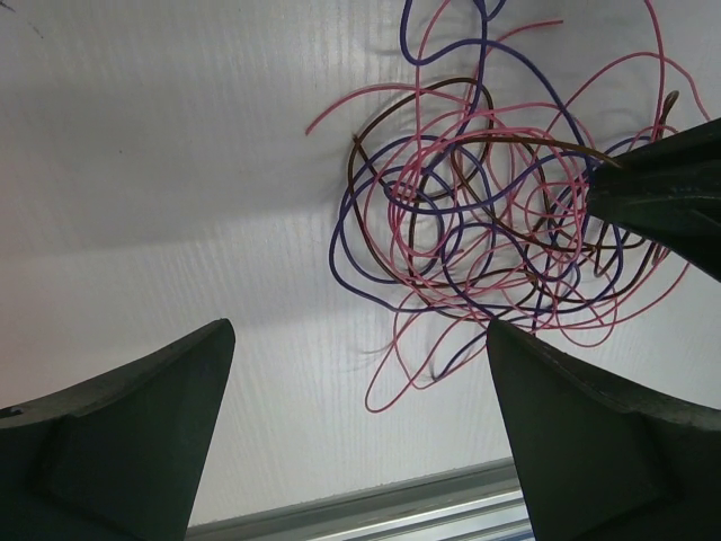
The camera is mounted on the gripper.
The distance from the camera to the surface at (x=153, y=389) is 9.5 cm.
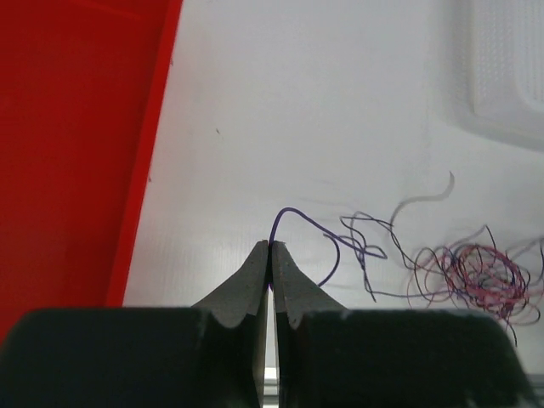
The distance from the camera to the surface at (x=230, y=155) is 40.8 cm.
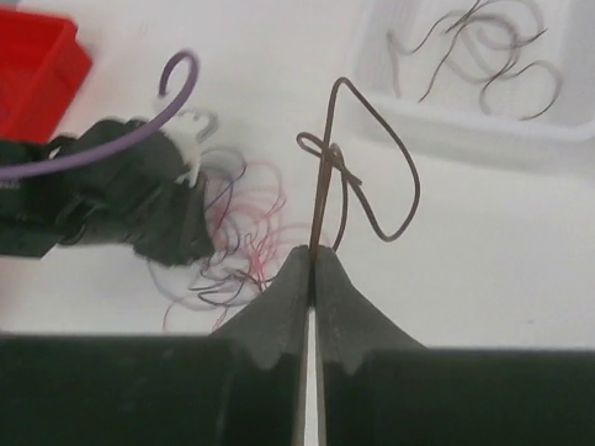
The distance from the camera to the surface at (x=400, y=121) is 51.2 cm.
